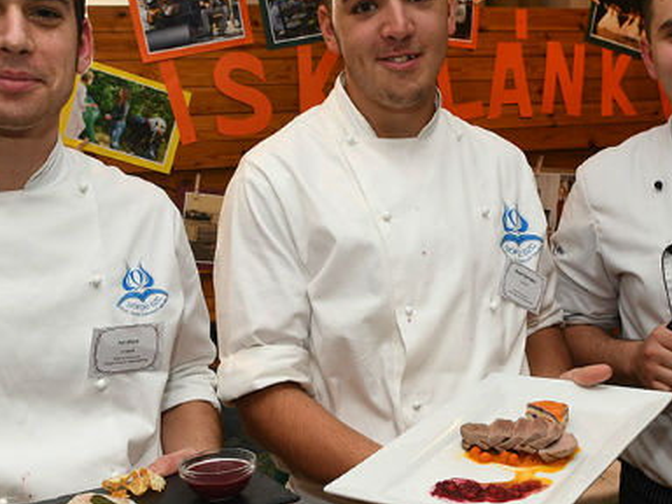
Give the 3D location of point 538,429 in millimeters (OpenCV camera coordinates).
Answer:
(327, 287, 1467)

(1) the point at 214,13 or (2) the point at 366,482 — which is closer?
(2) the point at 366,482

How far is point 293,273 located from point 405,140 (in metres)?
0.35

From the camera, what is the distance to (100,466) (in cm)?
137

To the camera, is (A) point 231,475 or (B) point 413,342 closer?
(A) point 231,475

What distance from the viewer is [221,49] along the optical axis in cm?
300

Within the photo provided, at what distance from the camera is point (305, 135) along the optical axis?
5.68ft

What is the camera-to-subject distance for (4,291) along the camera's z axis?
1.36 m

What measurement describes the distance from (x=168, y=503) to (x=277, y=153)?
698 mm

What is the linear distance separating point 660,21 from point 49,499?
4.62 ft

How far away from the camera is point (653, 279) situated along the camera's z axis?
1.80 m

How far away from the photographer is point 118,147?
2856 mm

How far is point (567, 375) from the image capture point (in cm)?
167

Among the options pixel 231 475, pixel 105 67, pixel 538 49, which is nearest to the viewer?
pixel 231 475

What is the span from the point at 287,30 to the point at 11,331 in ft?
6.34

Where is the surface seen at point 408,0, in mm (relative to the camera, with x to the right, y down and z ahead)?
(132, -455, 1642)

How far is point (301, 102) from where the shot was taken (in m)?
3.11

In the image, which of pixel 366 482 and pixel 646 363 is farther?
pixel 646 363

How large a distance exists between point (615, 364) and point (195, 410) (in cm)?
87

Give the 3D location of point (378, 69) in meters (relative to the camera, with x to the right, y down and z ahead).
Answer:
(0.08, -0.33, 1.64)

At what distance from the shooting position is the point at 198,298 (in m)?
1.61

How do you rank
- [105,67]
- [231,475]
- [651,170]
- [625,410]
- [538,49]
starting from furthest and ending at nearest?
1. [538,49]
2. [105,67]
3. [651,170]
4. [625,410]
5. [231,475]

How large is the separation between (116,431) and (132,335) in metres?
0.15
